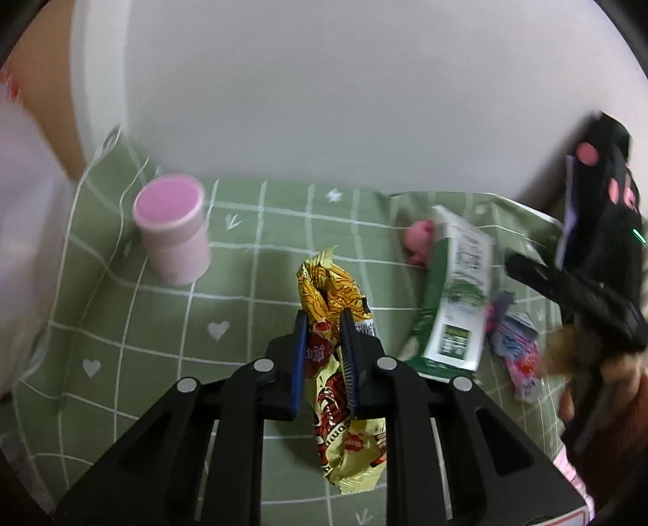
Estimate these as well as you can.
> The green-and-white carton @ x=458, y=300 is how far from the pink lidded cylinder @ x=171, y=226 (cm)?
around 22 centimetres
> The green checked cloth @ x=162, y=323 is how far from the spot at pixel x=286, y=367 (cm)?
around 12 centimetres
> The spot at pixel x=363, y=270 is how far from the pink-and-blue wrapper @ x=519, y=356 (cm)?
around 22 centimetres
> The spot at pixel x=282, y=95 is how far from the spot at pixel x=407, y=144 (cm)?
around 13 centimetres
> The spot at pixel x=288, y=62 is how far from the spot at pixel x=315, y=133 (cm)?
around 7 centimetres
> the depth at the pink-and-blue wrapper @ x=519, y=356 (cm)?
around 20 centimetres
> how much deeper in the frame is the green-and-white carton @ x=458, y=300 than the green checked cloth @ x=162, y=323
In cm, please.
around 4 centimetres
